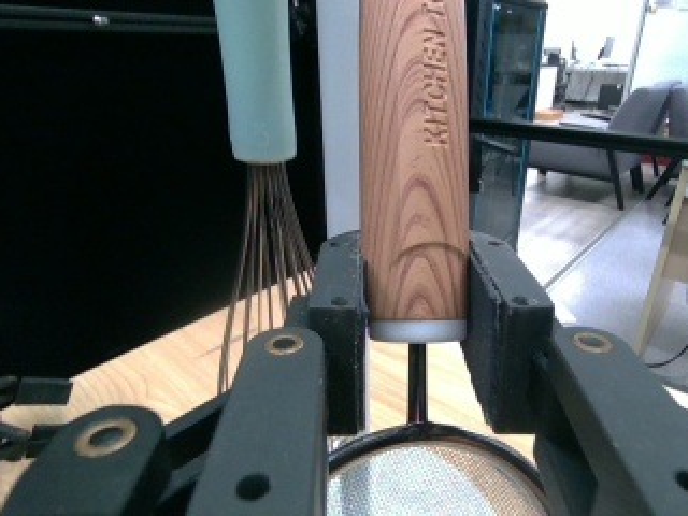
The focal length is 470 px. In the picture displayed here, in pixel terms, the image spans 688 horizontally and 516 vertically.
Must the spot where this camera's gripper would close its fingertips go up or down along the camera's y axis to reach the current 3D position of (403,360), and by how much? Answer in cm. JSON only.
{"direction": "down", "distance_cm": 10.9}

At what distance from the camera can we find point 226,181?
1376mm

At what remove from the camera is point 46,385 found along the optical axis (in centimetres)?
44.5

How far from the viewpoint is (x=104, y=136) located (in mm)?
1119

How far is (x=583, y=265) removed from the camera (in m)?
2.13

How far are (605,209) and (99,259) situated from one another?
9.160 feet

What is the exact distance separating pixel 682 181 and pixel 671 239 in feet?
0.58

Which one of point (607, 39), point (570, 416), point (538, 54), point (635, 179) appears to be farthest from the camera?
point (607, 39)

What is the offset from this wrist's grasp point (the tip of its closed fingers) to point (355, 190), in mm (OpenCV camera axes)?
(-13, -36, 93)

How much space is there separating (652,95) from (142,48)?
2.84m

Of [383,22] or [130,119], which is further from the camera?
[130,119]

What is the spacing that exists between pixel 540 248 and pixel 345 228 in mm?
2355

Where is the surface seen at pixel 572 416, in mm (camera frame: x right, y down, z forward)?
(32, 22, 62)

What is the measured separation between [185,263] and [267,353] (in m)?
1.37

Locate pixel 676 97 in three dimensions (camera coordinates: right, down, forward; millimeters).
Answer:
(2012, -972, 2646)

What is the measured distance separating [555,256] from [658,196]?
4.495ft

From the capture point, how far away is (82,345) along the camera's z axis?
1.25m

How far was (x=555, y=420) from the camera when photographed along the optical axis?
0.232 ft

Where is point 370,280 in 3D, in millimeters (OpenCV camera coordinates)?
(6, 5, 95)

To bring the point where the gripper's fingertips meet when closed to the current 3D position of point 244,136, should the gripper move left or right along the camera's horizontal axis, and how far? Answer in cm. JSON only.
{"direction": "left", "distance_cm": 5.1}

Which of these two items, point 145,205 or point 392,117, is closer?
point 392,117

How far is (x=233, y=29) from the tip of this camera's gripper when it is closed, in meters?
0.10

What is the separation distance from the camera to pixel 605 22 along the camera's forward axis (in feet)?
12.97

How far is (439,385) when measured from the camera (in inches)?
18.94

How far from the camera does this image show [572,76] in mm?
4298

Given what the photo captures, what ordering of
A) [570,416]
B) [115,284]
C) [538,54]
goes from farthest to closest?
1. [538,54]
2. [115,284]
3. [570,416]

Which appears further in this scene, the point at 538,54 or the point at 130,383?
the point at 538,54
